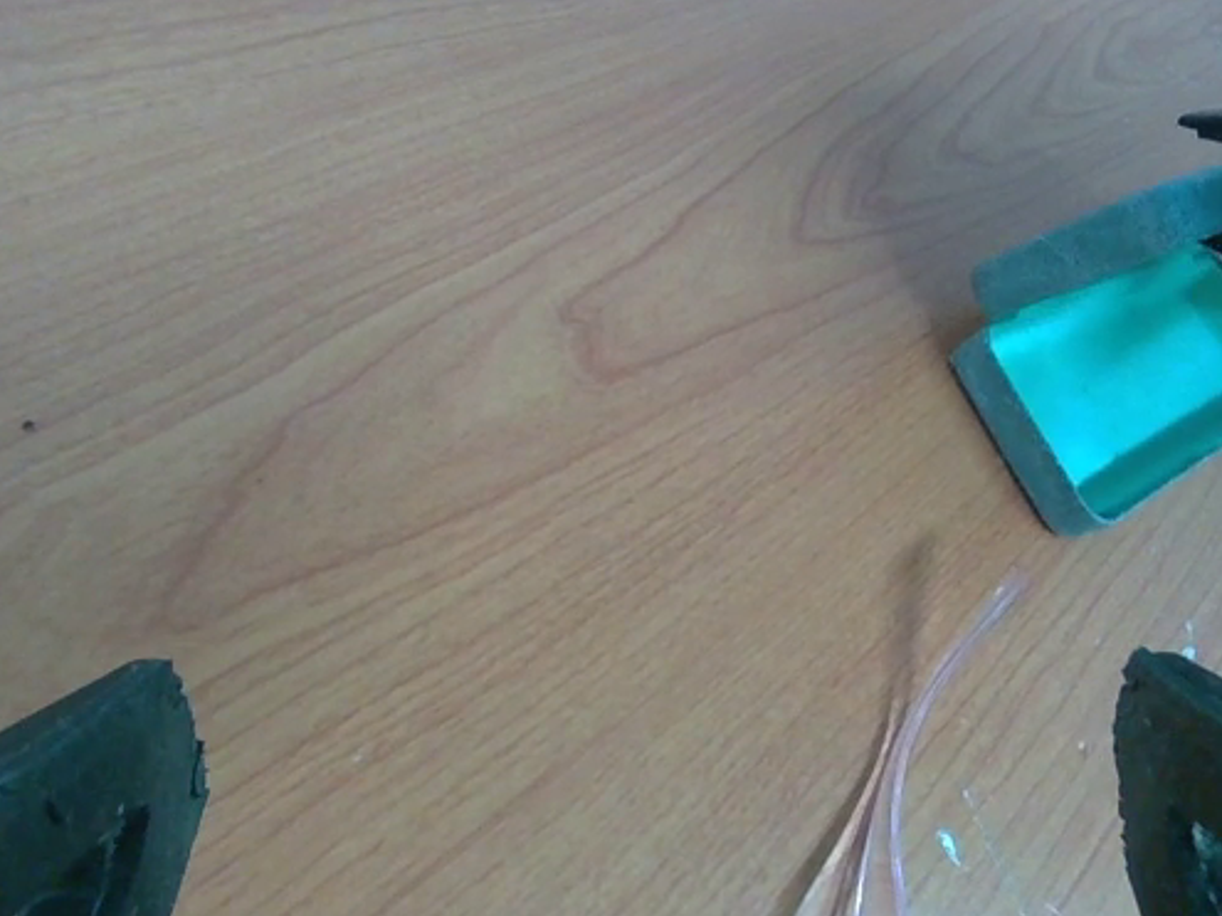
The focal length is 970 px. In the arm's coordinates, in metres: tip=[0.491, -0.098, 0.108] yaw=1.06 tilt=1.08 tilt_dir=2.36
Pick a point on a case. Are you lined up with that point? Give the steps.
Case: pixel (1139, 388)
Going straight down, the gripper lands at: (409, 838)
Gap right in the picture ~ 0.221 m
Gap up in the picture ~ 0.147 m
Picture right, in the arm's axes = (cos(yaw), sin(yaw)) = (cos(1.06), sin(1.06)) = (0.489, 0.872)
Picture up, in the arm's axes = (-sin(yaw), cos(yaw)) = (-0.872, 0.489)
Move = gap right * picture right + gap up * picture up = 0.221 * (0.489, 0.872) + 0.147 * (-0.872, 0.489) = (-0.020, 0.265) m
Target = tip + move = (0.491, -0.098) + (-0.020, 0.265) = (0.471, 0.167) m
Distance to move = sqrt((-0.020)**2 + 0.265**2) = 0.266 m
Lined up (within 0.02 m)? 0.266 >= 0.02, so no
